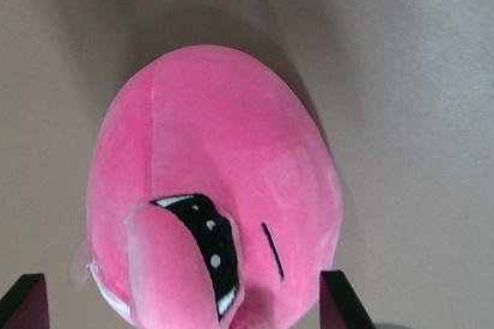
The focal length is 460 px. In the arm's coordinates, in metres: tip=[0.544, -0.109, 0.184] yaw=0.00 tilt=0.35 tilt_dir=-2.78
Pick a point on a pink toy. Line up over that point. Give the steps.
Pink toy: at (215, 202)
Going straight down, the gripper lands at: (184, 280)
Offset right in the image ~ -0.001 m
Offset up in the image ~ 0.012 m
Image right, in the arm's axes = (cos(yaw), sin(yaw)) = (cos(0.00), sin(0.00)) = (1.000, 0.000)
Image up, in the arm's axes = (-sin(yaw), cos(yaw)) = (0.000, 1.000)
Move = offset right * image right + offset up * image up = -0.001 * (1.000, 0.000) + 0.012 * (0.000, 1.000) = (-0.001, 0.012) m
Target = tip + move = (0.544, -0.109) + (-0.001, 0.012) = (0.543, -0.097) m
Distance to move = sqrt((-0.001)**2 + 0.012**2) = 0.012 m
Lined up already (within 0.02 m)? 0.012 < 0.02, so yes
